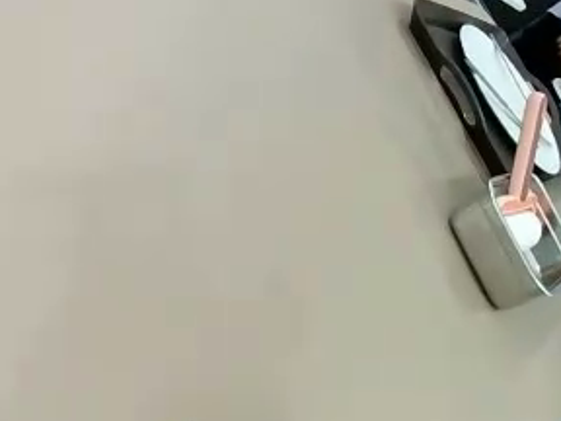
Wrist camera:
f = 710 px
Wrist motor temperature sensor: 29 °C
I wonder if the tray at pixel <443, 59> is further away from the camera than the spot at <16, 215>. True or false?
true

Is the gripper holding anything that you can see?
Nothing that can be seen

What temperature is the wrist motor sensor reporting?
29 °C

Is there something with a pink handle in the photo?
Yes, a pink handle sticks up out of a metal container.

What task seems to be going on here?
Unclear, perhaps handling kitchen items

